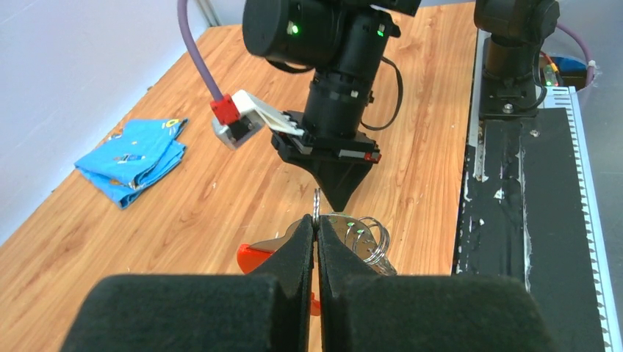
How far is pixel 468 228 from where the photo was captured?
354mm

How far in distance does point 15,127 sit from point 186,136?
11.65 inches

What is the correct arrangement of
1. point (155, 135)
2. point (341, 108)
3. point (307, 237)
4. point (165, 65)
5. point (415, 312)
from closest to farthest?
point (415, 312)
point (307, 237)
point (341, 108)
point (155, 135)
point (165, 65)

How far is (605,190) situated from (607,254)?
0.079 meters

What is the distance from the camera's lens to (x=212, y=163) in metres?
0.533

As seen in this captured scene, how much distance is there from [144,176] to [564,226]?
594mm

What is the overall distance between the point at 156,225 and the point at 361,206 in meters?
0.312

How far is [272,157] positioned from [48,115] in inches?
18.32

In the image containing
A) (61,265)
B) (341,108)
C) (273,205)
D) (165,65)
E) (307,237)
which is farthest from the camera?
(165,65)

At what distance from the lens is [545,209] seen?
342 millimetres

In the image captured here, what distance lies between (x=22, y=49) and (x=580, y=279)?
2.878 ft

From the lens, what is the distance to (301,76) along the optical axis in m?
0.628

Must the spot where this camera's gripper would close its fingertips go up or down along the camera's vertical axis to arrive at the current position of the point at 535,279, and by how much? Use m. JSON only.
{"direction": "down", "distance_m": 0.078}

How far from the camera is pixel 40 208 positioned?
0.577 meters

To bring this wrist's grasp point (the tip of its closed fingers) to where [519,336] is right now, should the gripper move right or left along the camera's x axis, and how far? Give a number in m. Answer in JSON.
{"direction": "right", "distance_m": 0.020}

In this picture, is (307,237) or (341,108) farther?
(341,108)

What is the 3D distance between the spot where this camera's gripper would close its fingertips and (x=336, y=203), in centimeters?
21.5

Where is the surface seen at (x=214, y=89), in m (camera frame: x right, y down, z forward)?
(-0.080, -0.069, 0.245)

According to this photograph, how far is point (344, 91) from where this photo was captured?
0.918 ft

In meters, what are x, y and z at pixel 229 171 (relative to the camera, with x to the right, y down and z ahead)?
(-0.141, -0.013, 0.512)

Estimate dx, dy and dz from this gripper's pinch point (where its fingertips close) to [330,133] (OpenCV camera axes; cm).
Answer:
(1.4, -6.1, 14.6)

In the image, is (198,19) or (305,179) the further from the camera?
(198,19)

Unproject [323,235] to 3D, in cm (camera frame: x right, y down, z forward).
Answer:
(0.2, 2.0, 11.4)

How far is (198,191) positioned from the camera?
501 mm

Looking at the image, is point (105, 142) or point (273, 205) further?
point (105, 142)

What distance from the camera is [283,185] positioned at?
1.519 feet

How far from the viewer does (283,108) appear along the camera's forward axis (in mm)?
580
